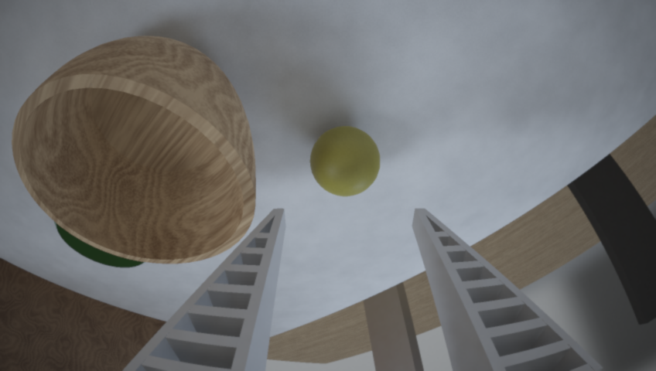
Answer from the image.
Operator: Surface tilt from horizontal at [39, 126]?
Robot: Roughly 85 deg.
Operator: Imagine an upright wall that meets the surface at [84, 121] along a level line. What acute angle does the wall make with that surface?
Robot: Roughly 22 deg.
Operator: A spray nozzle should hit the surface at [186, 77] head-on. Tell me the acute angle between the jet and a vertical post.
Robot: Roughly 86 deg.
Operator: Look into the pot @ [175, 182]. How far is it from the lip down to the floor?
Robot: Roughly 6 cm.
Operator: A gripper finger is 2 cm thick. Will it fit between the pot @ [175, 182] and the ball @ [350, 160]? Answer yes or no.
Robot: Yes.
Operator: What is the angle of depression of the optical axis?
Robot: Roughly 41 deg.
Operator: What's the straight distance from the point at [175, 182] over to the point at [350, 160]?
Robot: Roughly 11 cm.
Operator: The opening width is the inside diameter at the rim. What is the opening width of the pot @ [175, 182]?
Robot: Roughly 11 cm.
